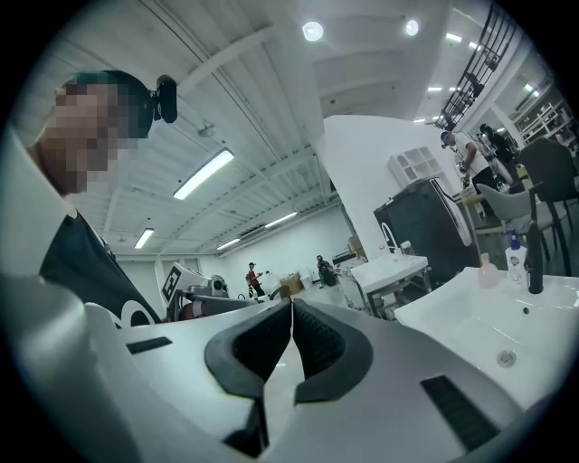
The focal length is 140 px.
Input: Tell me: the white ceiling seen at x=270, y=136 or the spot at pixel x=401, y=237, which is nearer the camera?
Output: The spot at pixel x=401, y=237, I think.
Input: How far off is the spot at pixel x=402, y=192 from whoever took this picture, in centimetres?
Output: Approximately 103.5cm.
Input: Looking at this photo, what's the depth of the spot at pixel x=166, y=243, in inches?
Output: It's 129.8in away.
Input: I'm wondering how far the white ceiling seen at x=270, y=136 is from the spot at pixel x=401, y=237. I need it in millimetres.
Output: 2206mm
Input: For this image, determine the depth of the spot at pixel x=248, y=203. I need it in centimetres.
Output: Roughly 334.0cm.
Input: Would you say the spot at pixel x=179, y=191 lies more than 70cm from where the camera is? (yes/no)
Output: Yes.
